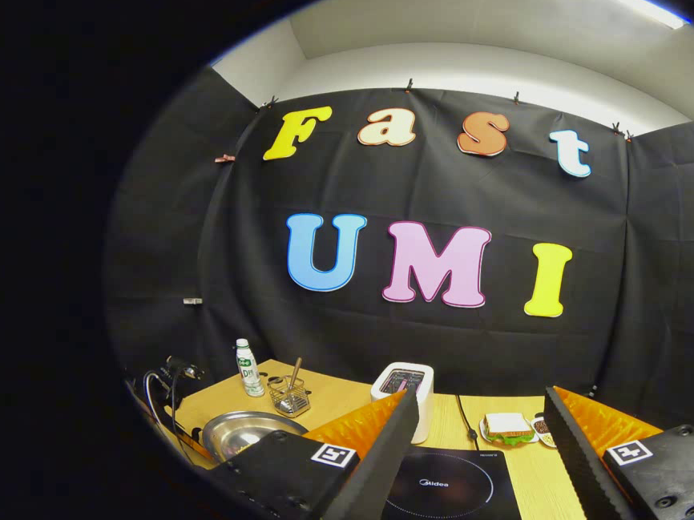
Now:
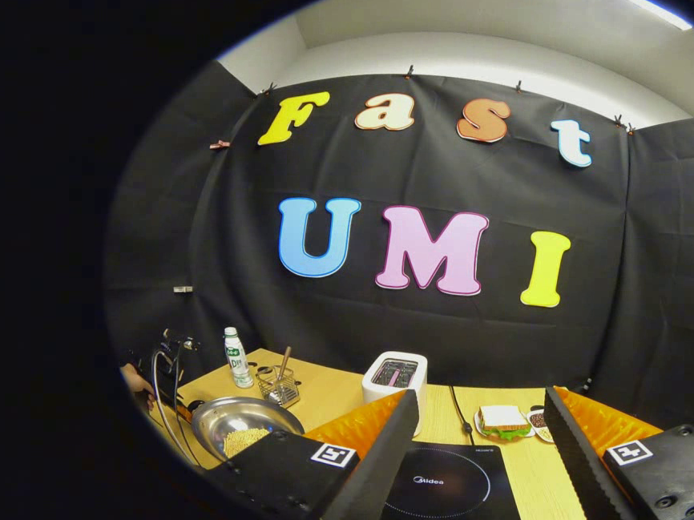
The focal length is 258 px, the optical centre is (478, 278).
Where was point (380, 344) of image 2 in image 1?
[387, 355]
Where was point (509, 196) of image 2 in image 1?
[510, 209]
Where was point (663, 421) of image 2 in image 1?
[664, 422]
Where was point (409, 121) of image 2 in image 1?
[410, 136]
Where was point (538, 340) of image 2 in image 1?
[543, 349]
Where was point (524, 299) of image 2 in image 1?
[528, 309]
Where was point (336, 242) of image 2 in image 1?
[343, 257]
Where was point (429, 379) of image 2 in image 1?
[436, 388]
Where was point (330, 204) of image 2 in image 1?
[337, 220]
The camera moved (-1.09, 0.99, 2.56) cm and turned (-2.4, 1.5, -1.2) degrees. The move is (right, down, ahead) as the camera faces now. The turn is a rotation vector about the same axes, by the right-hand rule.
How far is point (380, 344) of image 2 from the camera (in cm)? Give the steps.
In image 1: (387, 355)
Lens distortion: too large to triangulate
Depth ≈ 85.5 cm
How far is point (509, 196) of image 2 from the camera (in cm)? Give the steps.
In image 1: (510, 209)
Lens distortion: too large to triangulate
Depth ≈ 91.3 cm
